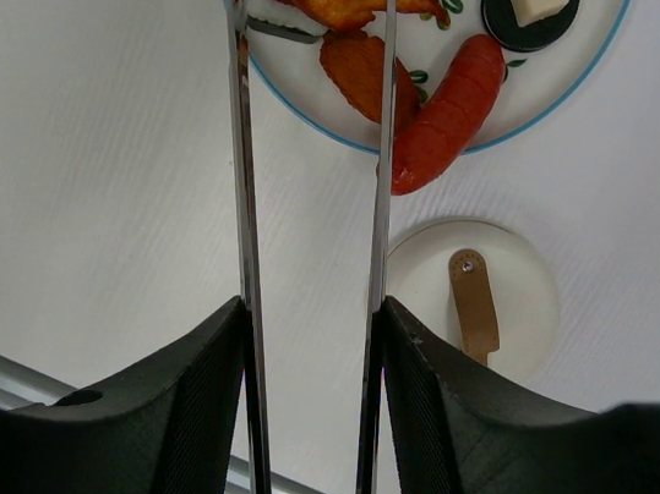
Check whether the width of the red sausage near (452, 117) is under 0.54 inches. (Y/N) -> N
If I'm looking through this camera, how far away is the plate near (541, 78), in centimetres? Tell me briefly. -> The camera sees the plate near (541, 78) at a depth of 24.9 centimetres.
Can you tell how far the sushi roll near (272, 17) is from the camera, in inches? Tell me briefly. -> From the viewpoint of this photo, the sushi roll near (272, 17) is 8.8 inches away.
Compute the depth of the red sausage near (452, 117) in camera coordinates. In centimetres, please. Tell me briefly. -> The red sausage near (452, 117) is at a depth of 22.3 centimetres.
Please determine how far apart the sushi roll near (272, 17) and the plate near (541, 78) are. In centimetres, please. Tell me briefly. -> The straight-line distance between the sushi roll near (272, 17) and the plate near (541, 78) is 14.2 centimetres.
